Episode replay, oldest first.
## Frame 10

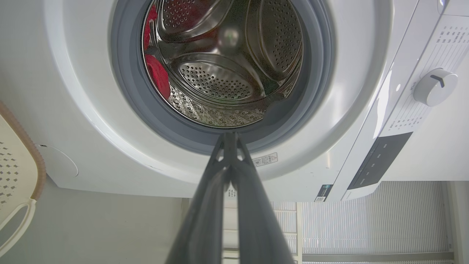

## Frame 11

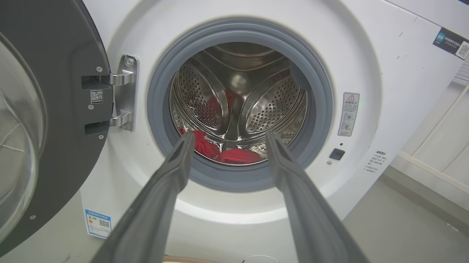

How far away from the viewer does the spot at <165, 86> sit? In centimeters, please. 31.3
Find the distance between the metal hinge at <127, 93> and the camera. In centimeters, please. 31.7
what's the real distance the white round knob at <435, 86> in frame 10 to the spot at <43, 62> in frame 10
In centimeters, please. 59.1
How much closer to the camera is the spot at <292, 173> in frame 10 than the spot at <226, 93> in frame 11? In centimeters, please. 31.7
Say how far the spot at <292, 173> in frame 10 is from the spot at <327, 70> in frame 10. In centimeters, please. 21.2
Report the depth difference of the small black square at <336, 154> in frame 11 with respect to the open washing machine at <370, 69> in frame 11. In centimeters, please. 7.8
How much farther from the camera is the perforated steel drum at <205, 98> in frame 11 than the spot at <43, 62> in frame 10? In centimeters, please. 45.6
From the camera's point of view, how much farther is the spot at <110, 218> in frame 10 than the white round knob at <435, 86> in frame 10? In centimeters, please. 45.1
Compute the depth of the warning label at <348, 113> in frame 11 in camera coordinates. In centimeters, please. 31.6
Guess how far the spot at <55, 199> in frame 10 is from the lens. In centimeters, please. 48.2
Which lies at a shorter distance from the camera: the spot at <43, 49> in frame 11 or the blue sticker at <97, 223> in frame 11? spot at <43, 49> in frame 11
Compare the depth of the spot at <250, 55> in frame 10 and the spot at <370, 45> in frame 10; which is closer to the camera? spot at <370, 45> in frame 10
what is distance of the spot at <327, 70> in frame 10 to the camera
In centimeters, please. 27.3
